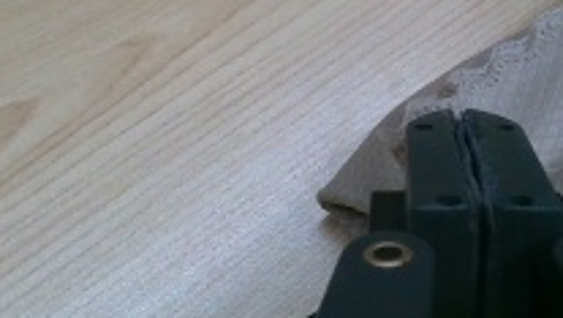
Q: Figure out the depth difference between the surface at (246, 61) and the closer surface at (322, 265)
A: 1.2 inches.
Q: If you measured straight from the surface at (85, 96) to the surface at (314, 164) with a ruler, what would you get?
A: 2.7 inches.
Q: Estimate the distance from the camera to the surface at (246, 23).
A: 7.4 inches.
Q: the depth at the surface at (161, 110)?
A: 6.9 inches.
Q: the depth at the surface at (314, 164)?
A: 6.4 inches.
